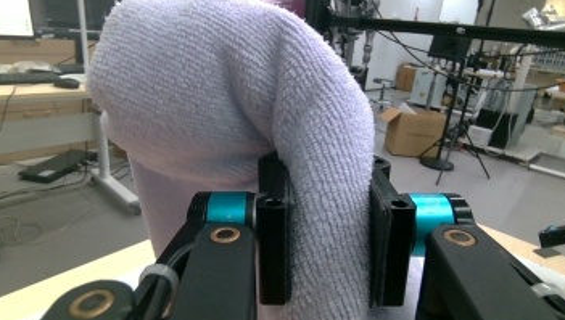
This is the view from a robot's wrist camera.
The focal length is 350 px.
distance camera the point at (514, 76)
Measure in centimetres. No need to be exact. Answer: Approximately 324 centimetres
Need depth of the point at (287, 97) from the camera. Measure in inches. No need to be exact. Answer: Approximately 3 inches
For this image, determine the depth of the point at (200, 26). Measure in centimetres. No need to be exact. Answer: Approximately 9 centimetres
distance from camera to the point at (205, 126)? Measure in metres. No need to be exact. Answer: Approximately 0.10 metres
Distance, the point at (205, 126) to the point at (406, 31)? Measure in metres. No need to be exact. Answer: Approximately 1.25 metres
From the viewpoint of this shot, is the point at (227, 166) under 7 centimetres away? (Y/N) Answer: N
